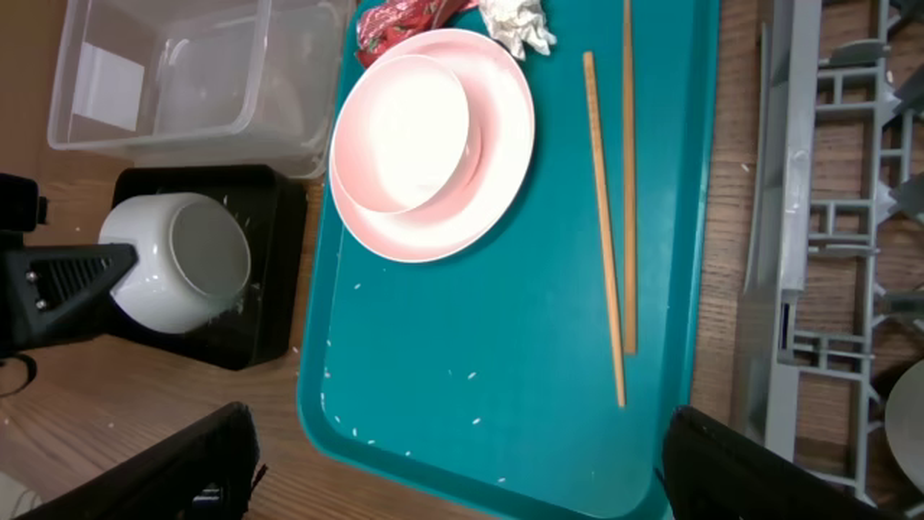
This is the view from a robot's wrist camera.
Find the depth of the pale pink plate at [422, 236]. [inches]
About 14.5 inches.

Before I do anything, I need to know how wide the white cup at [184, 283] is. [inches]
About 3.6 inches.

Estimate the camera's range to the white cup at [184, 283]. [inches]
About 13.5 inches.

